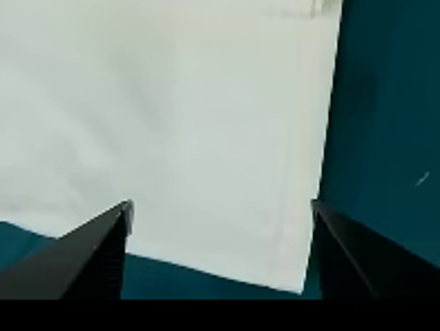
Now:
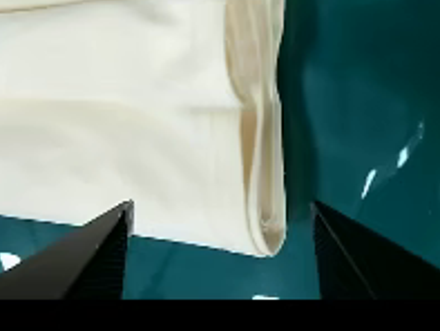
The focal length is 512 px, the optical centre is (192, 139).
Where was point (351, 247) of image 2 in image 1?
on the gripper
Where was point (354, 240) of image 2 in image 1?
on the gripper
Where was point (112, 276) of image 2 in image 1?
on the gripper
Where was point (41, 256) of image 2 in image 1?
on the gripper
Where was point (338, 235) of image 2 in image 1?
on the gripper
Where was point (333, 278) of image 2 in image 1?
on the gripper
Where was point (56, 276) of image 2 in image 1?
on the gripper
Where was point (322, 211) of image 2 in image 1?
on the gripper
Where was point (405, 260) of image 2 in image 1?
on the gripper
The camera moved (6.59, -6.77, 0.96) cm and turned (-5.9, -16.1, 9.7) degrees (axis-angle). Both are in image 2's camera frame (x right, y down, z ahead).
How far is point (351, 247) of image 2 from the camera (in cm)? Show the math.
In image 1: it moves with the camera, so can't triangulate
Depth by eye ≈ 13.4 cm
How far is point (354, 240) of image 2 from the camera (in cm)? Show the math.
In image 1: it moves with the camera, so can't triangulate
Depth by eye ≈ 13.5 cm
